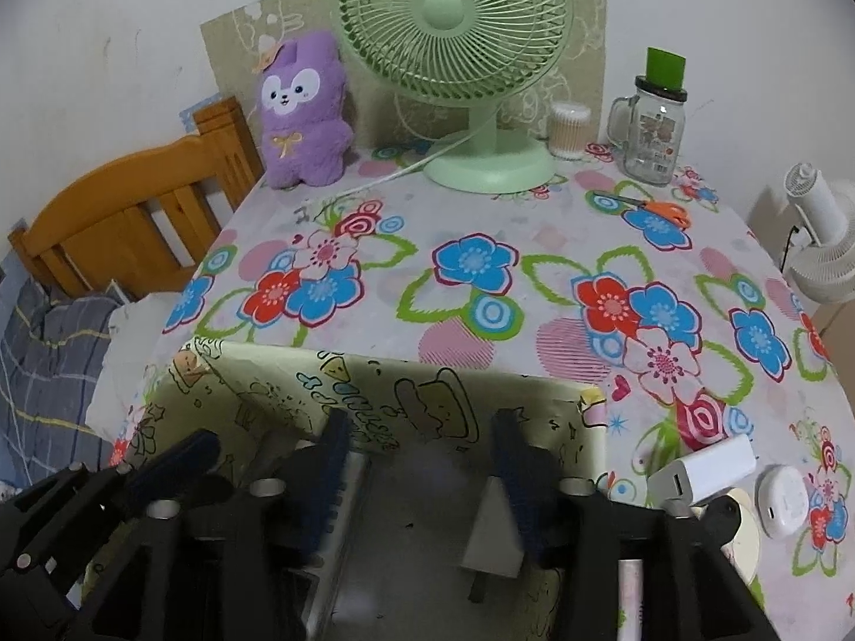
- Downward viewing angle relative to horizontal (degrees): 49 deg
